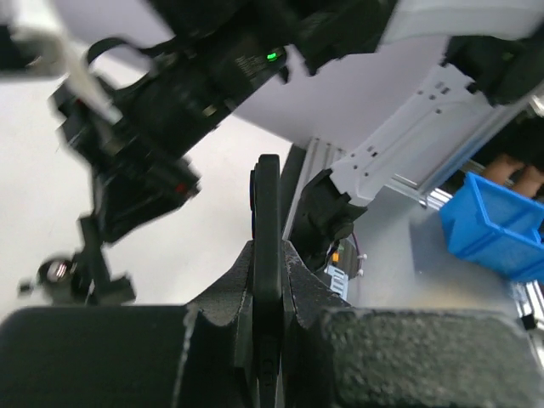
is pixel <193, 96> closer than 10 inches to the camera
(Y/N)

Y

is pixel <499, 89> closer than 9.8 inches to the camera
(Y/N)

N

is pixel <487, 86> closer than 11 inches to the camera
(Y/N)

N

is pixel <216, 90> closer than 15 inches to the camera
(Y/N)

Y

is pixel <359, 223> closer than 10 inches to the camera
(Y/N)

N

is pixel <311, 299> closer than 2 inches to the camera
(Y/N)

N

